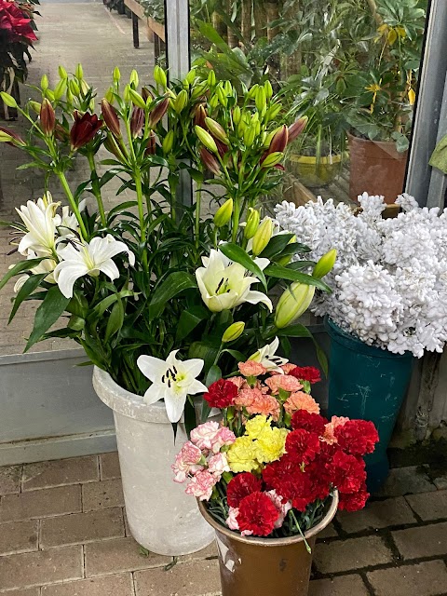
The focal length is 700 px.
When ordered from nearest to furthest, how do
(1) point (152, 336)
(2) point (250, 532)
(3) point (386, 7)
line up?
(2) point (250, 532), (1) point (152, 336), (3) point (386, 7)

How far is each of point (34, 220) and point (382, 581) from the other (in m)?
1.42

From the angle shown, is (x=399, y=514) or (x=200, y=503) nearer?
(x=200, y=503)

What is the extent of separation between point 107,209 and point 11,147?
35 centimetres

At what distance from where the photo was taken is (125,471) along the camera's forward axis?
6.73ft

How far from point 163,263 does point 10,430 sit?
0.92m

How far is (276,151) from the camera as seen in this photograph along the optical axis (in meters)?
1.61

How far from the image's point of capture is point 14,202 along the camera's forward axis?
88.8 inches

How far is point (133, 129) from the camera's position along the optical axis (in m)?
1.67

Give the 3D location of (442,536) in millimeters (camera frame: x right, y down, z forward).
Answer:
(693, 755, 2221)

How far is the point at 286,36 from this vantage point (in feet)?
6.98

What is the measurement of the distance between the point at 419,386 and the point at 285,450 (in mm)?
1164

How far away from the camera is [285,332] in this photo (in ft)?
5.92

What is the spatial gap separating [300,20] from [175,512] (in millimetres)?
1504

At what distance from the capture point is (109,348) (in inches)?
72.6

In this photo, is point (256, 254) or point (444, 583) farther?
point (444, 583)

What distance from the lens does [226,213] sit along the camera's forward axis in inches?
64.5

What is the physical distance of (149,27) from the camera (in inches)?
81.2

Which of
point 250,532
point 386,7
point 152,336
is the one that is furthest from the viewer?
point 386,7

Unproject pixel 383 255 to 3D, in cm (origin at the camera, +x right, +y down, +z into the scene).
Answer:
(48, -13, 213)

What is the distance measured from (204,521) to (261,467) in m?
0.63

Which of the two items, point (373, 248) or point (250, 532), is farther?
point (373, 248)

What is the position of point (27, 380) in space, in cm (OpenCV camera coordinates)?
(-67, 28, 239)
